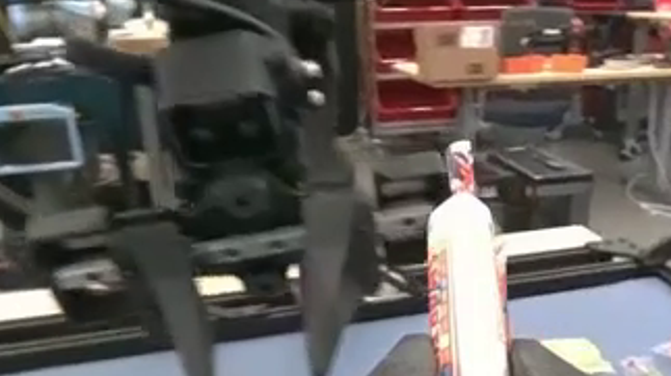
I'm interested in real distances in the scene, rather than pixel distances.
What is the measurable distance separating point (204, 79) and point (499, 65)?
2959 mm

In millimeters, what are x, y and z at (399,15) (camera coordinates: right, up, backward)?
(408, 1052, -4214)

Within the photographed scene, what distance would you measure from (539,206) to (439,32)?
3.246 feet

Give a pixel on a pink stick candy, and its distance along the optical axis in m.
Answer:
[460,364], 0.095 m

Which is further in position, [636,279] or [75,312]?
[636,279]

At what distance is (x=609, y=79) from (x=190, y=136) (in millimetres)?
3148

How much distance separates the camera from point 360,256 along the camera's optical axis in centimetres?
29.0

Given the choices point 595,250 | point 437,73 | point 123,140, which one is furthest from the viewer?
point 437,73

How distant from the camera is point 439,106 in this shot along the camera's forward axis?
13.771 ft

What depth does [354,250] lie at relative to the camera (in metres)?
0.282

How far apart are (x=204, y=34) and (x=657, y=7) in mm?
4299

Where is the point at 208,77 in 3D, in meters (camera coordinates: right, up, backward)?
(-0.049, 0.043, -0.276)

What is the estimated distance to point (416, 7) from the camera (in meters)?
4.327

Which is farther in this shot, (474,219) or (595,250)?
(595,250)

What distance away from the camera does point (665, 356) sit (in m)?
0.560

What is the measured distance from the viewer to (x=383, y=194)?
30.2 centimetres

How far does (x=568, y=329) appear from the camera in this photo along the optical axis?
2.022ft

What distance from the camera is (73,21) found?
8.120ft
